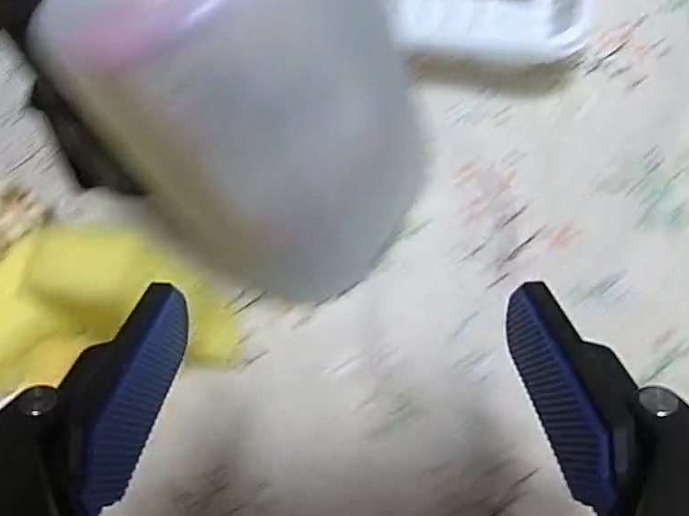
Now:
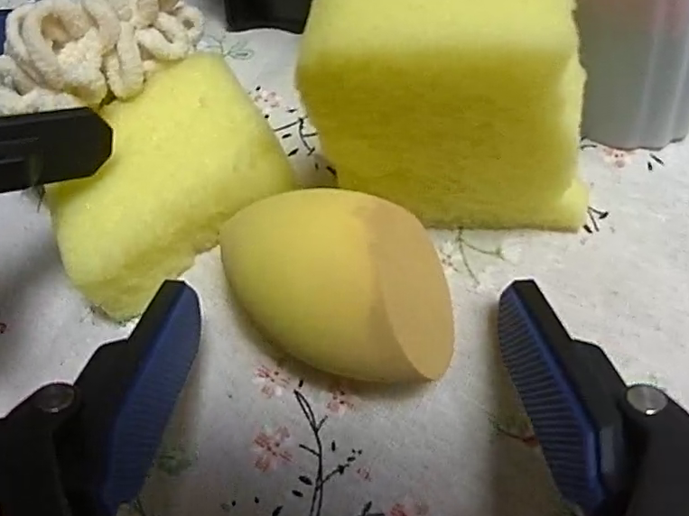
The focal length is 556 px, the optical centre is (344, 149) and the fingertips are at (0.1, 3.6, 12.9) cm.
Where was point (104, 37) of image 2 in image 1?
out of view
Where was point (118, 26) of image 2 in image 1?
out of view
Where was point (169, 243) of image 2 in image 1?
[14, 355]
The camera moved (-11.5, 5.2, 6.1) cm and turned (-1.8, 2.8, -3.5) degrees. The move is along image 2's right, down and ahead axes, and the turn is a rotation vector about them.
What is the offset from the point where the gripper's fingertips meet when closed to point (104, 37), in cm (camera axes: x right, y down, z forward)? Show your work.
In image 1: out of view, so can't triangulate
Depth ~ 14.6 cm
Right of the camera ~ -6.9 cm
Down from the camera ~ -3.2 cm
From the fingertips = (right, down, depth) - fingertips = (-6.9, -3.2, 14.6) - (0.1, 3.6, 12.9) = (-7.0, -6.8, 1.7) cm
Is that point where the fingertips would close? no
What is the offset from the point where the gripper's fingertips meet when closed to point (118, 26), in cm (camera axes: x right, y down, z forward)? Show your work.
In image 1: out of view, so can't triangulate
Depth ~ 14.9 cm
Right of the camera ~ -6.6 cm
Down from the camera ~ -3.6 cm
From the fingertips = (right, down, depth) - fingertips = (-6.6, -3.6, 14.9) - (0.1, 3.6, 12.9) = (-6.7, -7.2, 2.0) cm
Is that point where the fingertips would close? no
